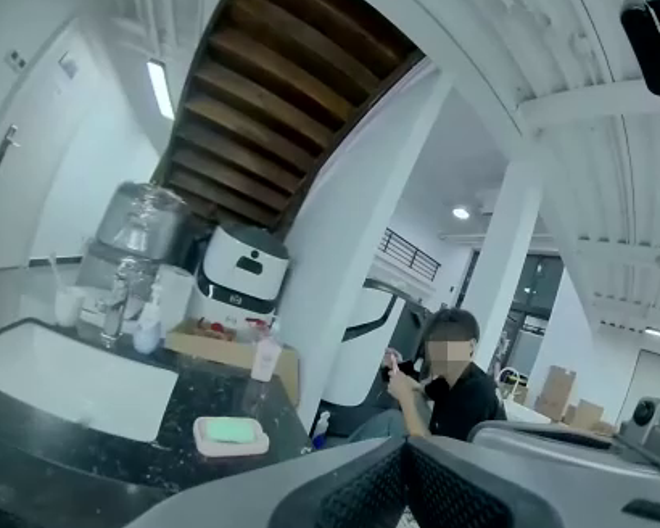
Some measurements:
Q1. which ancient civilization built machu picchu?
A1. the inca

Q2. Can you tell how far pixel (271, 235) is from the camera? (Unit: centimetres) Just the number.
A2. 174

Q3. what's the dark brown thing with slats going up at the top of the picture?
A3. a wooden staircase seen from below

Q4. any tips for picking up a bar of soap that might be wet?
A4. grip it gently but evenly on its sides, since squeezing a wet bar too hard can make it shoot out.

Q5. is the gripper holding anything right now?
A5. no, it doesn't look like the gripper is holding anything.

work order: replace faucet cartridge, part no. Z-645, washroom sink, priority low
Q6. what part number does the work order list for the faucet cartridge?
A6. the part number listed is Z-645.

